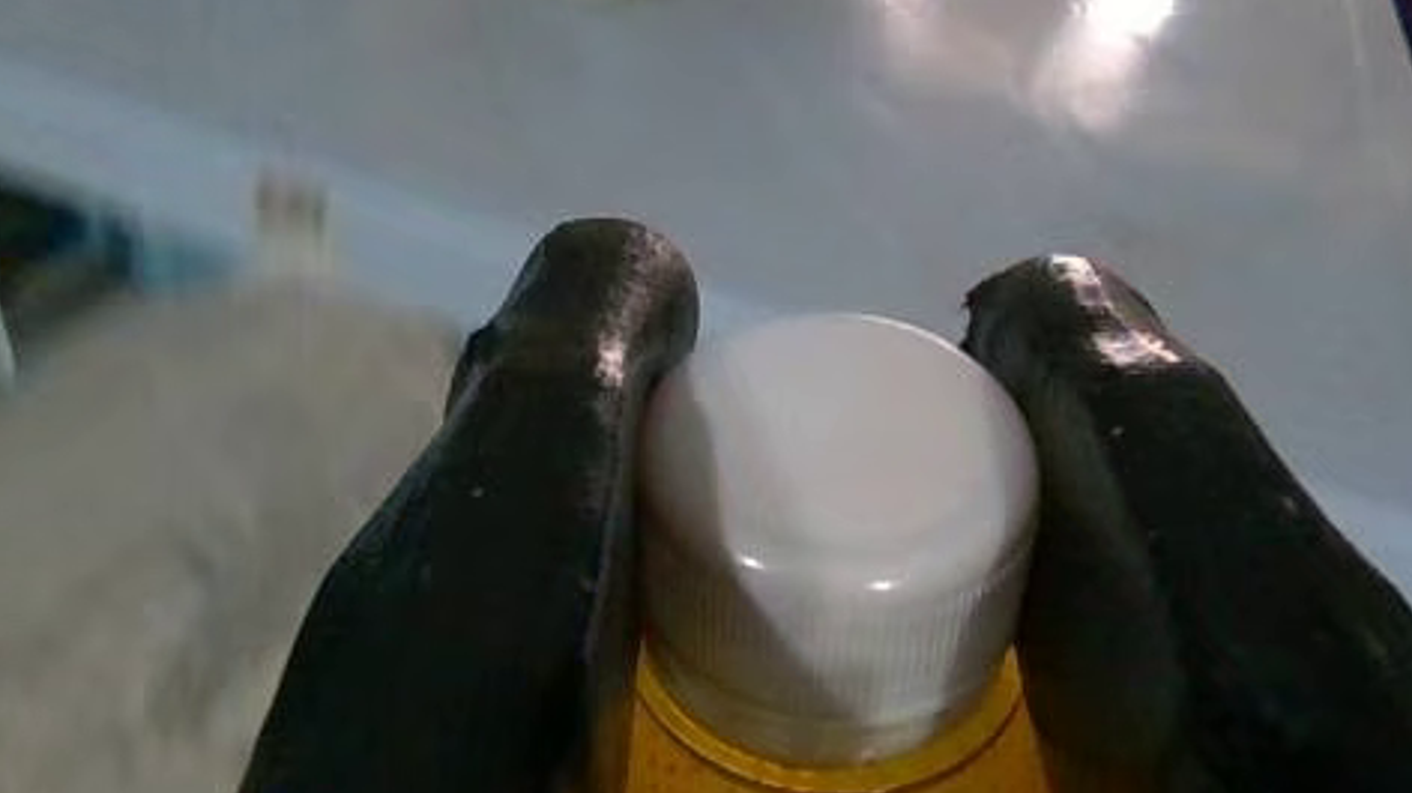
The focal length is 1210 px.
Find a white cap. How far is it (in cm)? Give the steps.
Pixel: (833, 465)
Edges: (839, 315), (839, 764)
Size in pixels = 764 - 315 = 449 px
True size: about 3.1 cm
Distance = focal length * true size / size in pixels = 1210 * 3.1 / 449 = 8.4 cm
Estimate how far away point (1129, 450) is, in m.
0.070
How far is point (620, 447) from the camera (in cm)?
7.1
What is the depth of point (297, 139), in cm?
41.7
